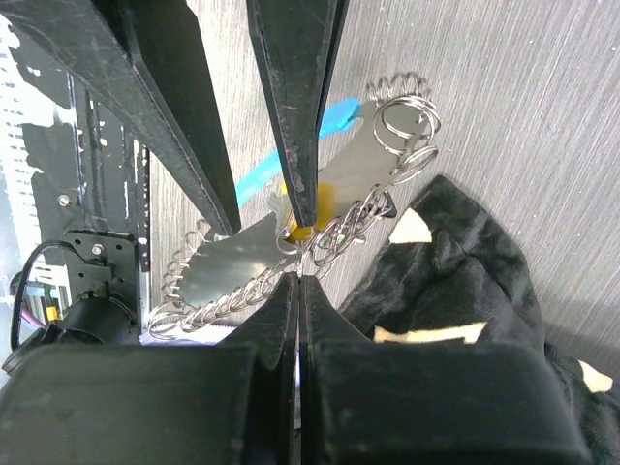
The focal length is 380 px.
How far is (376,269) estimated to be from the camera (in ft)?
1.303

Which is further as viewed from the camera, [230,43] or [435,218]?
[435,218]

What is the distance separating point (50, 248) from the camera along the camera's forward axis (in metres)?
0.382

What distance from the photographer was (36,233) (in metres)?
0.377

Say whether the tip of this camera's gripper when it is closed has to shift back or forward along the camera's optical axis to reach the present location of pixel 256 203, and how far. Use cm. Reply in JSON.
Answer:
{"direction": "forward", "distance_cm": 21.8}

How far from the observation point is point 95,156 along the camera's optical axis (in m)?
0.342

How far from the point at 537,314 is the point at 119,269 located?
438 millimetres

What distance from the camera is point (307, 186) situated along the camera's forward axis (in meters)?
0.109

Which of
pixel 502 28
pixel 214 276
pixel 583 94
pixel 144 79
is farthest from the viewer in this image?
pixel 583 94

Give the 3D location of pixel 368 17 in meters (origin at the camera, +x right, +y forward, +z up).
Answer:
(0.050, 0.296, 0.172)

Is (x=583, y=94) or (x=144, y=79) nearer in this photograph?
(x=144, y=79)

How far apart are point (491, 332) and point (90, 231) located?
1.289 ft

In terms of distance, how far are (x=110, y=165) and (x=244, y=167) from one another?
0.401 feet

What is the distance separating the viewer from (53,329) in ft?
1.083

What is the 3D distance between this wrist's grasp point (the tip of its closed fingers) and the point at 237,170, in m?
0.227

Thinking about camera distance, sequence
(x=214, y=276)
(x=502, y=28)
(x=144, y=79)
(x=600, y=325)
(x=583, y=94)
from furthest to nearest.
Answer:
(x=600, y=325), (x=583, y=94), (x=502, y=28), (x=214, y=276), (x=144, y=79)

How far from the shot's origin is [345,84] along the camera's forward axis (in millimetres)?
319

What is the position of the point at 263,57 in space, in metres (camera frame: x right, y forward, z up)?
(-0.009, 0.079, 0.037)

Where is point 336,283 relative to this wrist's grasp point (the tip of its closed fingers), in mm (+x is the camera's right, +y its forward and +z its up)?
(37, 265, -33)

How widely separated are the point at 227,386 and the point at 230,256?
0.469 feet

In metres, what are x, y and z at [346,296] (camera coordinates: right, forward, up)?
(0.046, 0.424, -0.067)

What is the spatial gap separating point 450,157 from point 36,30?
0.338m

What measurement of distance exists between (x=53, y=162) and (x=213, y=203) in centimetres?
30.9

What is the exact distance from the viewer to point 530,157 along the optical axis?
353 mm

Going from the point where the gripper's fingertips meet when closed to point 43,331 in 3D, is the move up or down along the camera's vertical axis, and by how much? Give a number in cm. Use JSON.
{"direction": "down", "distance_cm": 6.2}

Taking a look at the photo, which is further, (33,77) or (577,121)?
(577,121)

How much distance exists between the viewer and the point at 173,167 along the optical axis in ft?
0.329
